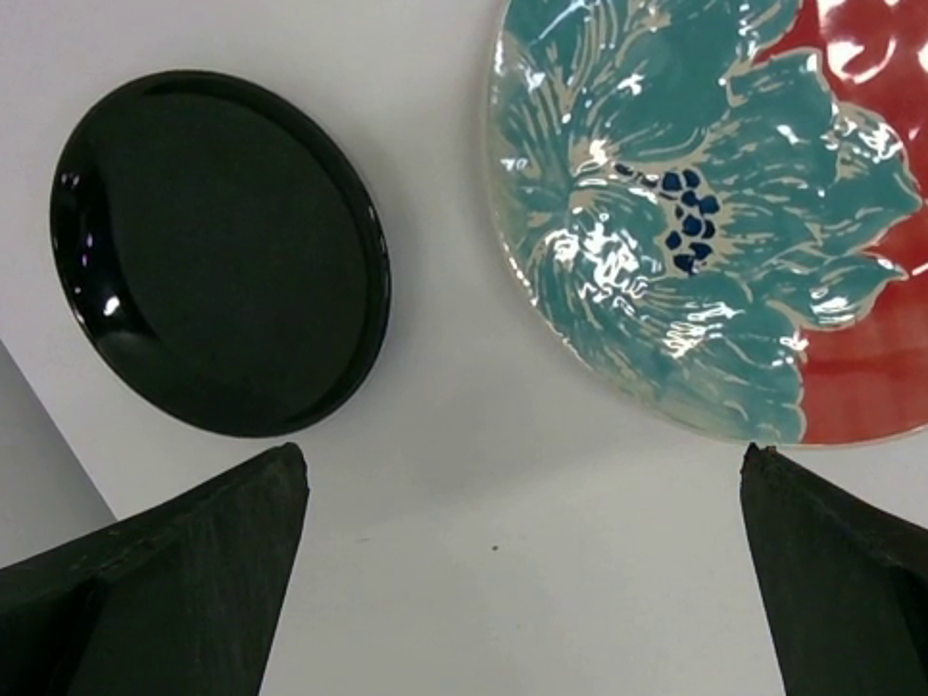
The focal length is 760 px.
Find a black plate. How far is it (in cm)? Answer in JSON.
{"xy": [221, 254], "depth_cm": 30.9}
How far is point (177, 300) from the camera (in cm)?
32.0
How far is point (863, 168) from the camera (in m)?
0.254
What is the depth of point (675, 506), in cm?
32.0
